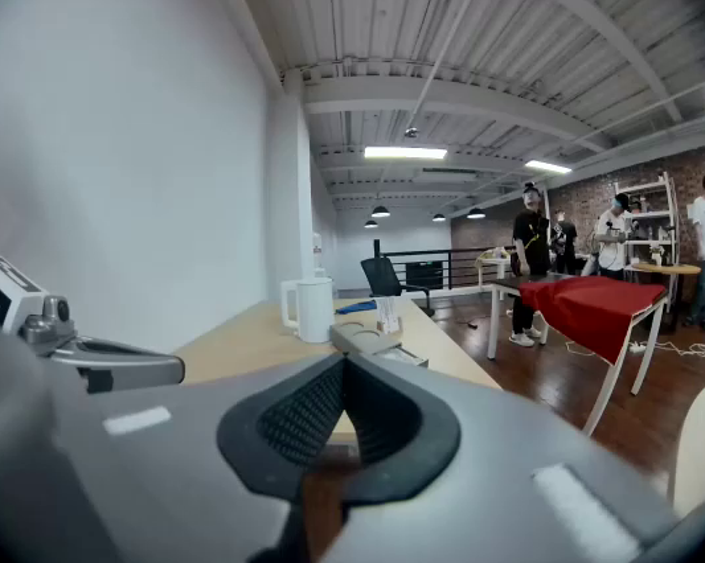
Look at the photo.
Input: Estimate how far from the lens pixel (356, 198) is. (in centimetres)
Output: Roughly 484 centimeters
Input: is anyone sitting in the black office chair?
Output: No, it's empty.
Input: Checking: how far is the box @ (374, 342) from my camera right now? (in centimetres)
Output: Roughly 55 centimeters
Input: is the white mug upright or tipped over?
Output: The white mug is standing upright.
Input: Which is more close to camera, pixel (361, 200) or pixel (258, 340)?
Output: Pixel (258, 340)
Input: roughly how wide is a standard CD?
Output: About 12 cm across.
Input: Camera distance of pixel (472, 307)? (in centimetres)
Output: Roughly 309 centimeters
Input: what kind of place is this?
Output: It's an indoor workspace with white walls, a brick wall and a dark wood floor.
